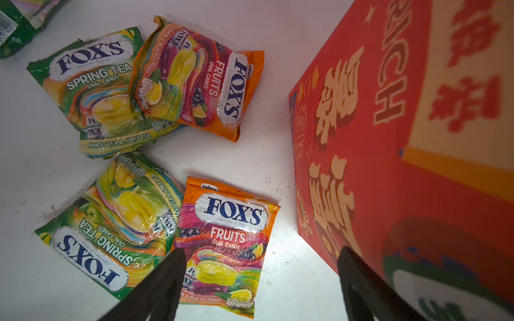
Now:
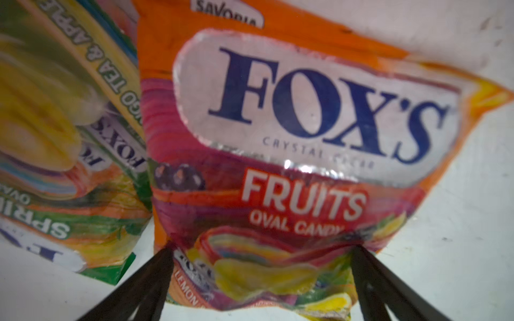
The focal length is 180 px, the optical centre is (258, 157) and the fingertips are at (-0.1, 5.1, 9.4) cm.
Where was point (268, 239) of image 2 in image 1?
[217, 250]
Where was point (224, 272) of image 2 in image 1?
[201, 267]
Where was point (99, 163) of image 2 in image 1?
[158, 229]
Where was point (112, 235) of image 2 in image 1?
[147, 264]
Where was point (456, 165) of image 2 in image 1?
[275, 228]
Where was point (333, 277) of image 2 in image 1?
[239, 275]
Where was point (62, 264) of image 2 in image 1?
[114, 284]
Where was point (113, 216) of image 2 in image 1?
[152, 254]
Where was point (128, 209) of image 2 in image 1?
[159, 251]
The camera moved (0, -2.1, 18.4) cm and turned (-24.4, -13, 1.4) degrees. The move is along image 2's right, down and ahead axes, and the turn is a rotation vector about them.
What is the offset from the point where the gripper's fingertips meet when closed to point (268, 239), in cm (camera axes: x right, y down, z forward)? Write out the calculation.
Same point in image 1: (217, 250)
Lens distortion: small, but non-square pixels can throw off triangulation
Depth ≈ 7.2 cm
Right of the camera ≈ 0.4 cm
Down from the camera ≈ 3.0 cm
From the fingertips = (right, down, depth) − fingertips = (0.4, 3.0, 7.2) − (-0.1, 5.1, 9.4) = (0.5, -2.1, -2.2) cm
Between the fingers? no
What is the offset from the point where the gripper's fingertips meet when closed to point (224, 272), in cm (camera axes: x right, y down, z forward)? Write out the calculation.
Same point in image 1: (201, 267)
Lens distortion: small, but non-square pixels can throw off triangulation
Depth ≈ 7.9 cm
Right of the camera ≈ -1.5 cm
Down from the camera ≈ 4.7 cm
From the fingertips = (right, down, depth) − fingertips = (-1.5, 4.7, 7.9) − (-0.1, 5.1, 9.4) = (-1.4, -0.4, -1.5) cm
Between the fingers? yes
